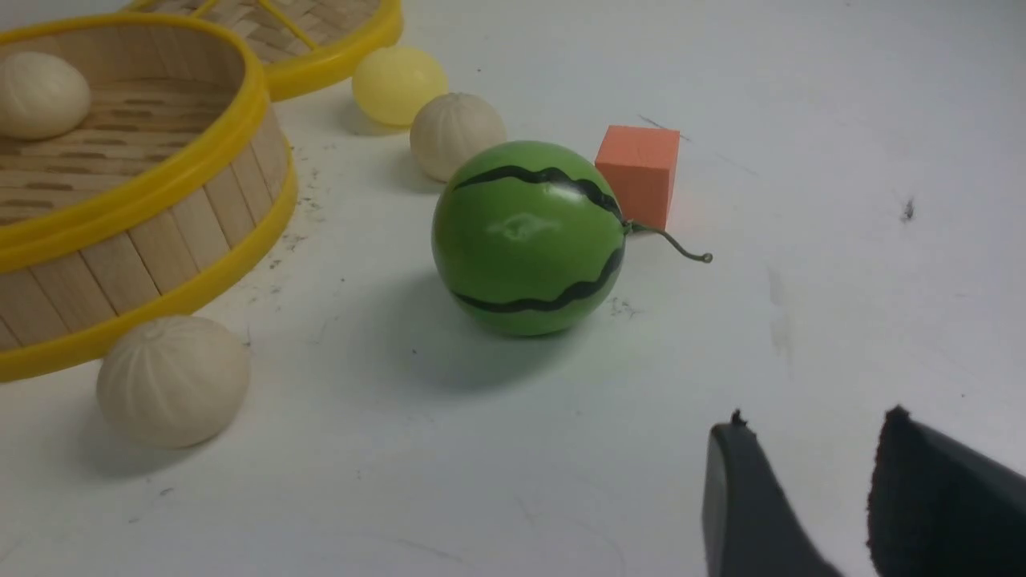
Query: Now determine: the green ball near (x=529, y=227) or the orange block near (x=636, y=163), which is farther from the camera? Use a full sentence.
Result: In terms of distance to the camera, between the green ball near (x=529, y=227) and the orange block near (x=636, y=163) the larger belongs to the orange block.
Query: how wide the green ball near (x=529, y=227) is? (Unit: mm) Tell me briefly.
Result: Width-wise, the green ball near (x=529, y=227) comes in at 69 mm.
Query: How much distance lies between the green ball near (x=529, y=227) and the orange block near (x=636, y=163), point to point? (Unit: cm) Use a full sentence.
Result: The straight-line distance between the green ball near (x=529, y=227) and the orange block near (x=636, y=163) is 9.1 cm.
